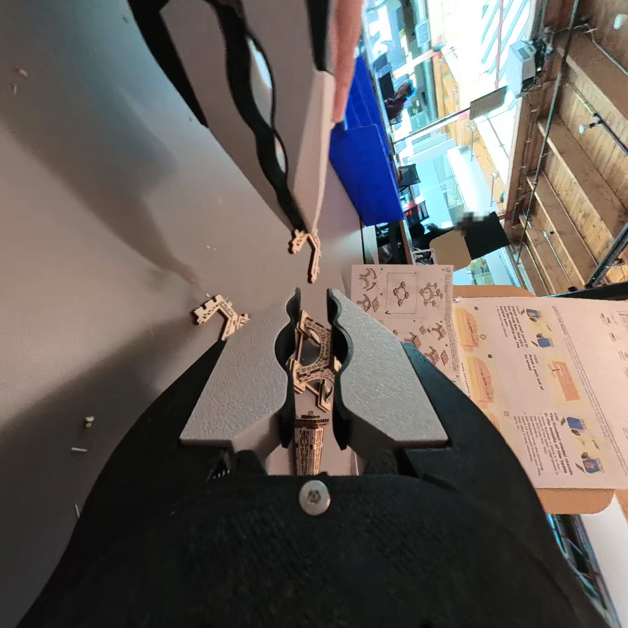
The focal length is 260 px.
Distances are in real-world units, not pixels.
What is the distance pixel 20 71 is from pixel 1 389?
12.7 centimetres

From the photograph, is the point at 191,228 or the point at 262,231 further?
the point at 262,231

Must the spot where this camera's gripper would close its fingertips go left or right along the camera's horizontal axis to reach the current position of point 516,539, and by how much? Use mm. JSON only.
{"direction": "right", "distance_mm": 36}

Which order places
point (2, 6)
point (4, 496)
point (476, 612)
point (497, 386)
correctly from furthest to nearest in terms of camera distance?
point (497, 386), point (2, 6), point (4, 496), point (476, 612)

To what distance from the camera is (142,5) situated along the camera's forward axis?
106mm

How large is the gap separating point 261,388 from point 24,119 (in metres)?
0.145

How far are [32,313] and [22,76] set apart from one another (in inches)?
3.92

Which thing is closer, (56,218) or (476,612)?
(476,612)

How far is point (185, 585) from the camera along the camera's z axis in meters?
0.040

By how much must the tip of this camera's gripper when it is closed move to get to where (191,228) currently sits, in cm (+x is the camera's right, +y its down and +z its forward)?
(-8.0, -4.2, 2.0)

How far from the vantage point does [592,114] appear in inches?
147.30

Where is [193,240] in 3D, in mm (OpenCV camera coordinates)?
(-79, -48, 172)

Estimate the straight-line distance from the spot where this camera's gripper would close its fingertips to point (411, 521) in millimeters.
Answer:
119

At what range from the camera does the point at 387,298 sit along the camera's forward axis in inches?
16.94

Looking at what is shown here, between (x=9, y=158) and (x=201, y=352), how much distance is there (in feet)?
0.367

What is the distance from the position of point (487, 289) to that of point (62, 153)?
0.559m

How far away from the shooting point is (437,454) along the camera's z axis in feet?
0.200

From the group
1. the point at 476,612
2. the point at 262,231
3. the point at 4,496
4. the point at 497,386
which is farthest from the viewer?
the point at 497,386

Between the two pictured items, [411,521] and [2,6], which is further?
[2,6]

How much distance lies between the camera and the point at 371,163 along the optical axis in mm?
530

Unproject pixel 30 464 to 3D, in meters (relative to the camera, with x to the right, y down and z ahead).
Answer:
(-0.095, 0.051, 0.088)

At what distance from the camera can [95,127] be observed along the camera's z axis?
131 millimetres

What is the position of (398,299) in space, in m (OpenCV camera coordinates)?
(0.138, -0.024, 0.429)

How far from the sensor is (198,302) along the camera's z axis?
0.166 meters

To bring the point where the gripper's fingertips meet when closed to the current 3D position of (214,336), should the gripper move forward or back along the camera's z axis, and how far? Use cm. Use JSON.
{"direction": "forward", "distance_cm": 1.9}

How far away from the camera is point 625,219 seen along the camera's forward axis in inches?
143.47

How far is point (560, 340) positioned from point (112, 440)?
58.7cm
